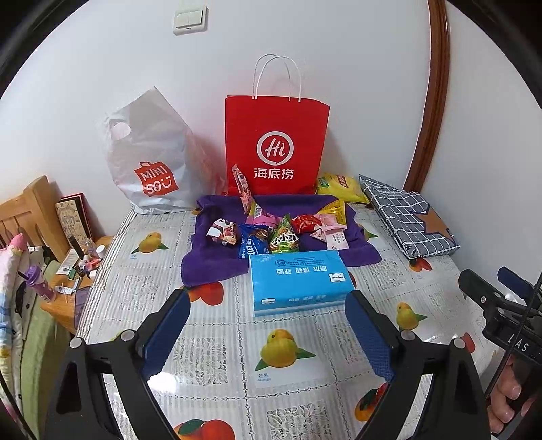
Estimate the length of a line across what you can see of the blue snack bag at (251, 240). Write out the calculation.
True size ≈ 4.2 cm
Edge pixels: (241, 241), (266, 240)
Size in pixels = √((266 - 241)² + (241 - 240)²) = 25 px
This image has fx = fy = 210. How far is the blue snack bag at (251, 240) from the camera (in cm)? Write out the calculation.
Depth = focal length × true size / size in pixels = 210 × 4.2 / 25 = 35.3 cm
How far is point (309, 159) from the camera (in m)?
0.463
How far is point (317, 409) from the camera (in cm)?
19.4
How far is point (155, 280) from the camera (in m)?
0.337
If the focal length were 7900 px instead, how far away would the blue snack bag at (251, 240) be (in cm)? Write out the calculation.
Depth = focal length × true size / size in pixels = 7900 × 4.2 / 25 = 1327.2 cm
